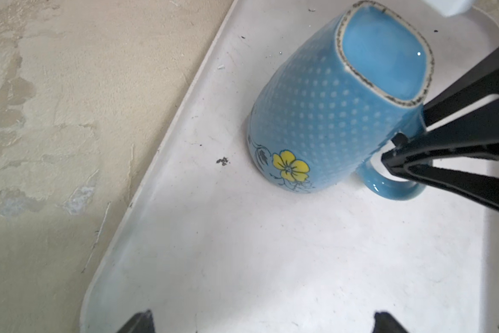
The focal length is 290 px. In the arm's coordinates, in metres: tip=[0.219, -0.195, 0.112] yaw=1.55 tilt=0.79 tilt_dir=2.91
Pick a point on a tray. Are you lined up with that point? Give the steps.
Tray: pixel (264, 272)
Going straight down, the gripper lands at: (229, 266)
Error right in the image ≈ 0.023 m
Error up in the image ≈ -0.004 m
Image right, in the arm's axes = (cos(yaw), sin(yaw)) = (cos(1.55), sin(1.55)) = (0.021, 1.000)
Image up, in the arm's axes = (-sin(yaw), cos(yaw)) = (-1.000, 0.021)
Move = error right · image right + error up · image up = 0.023 · (0.021, 1.000) + (-0.004) · (-1.000, 0.021) = (0.004, 0.023) m
Target = tip + move = (0.219, -0.195) + (0.004, 0.023) = (0.223, -0.172) m
Length of the move = √(0.004² + 0.023²) = 0.023 m
Lined up (within 0.02 m)? 0.023 ≥ 0.02, so no
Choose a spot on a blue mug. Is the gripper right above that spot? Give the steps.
Blue mug: pixel (344, 95)
Going straight down, the gripper lands at: (229, 266)
Error right in the image ≈ 0.038 m
Error up in the image ≈ 0.074 m
Image right, in the arm's axes = (cos(yaw), sin(yaw)) = (cos(1.55), sin(1.55)) = (0.021, 1.000)
Image up, in the arm's axes = (-sin(yaw), cos(yaw)) = (-1.000, 0.021)
Move = error right · image right + error up · image up = 0.038 · (0.021, 1.000) + 0.074 · (-1.000, 0.021) = (-0.073, 0.040) m
Target = tip + move = (0.219, -0.195) + (-0.073, 0.040) = (0.146, -0.155) m
Length of the move = √((-0.073)² + 0.040²) = 0.083 m
Lined up (within 0.02 m)? 0.083 ≥ 0.02, so no
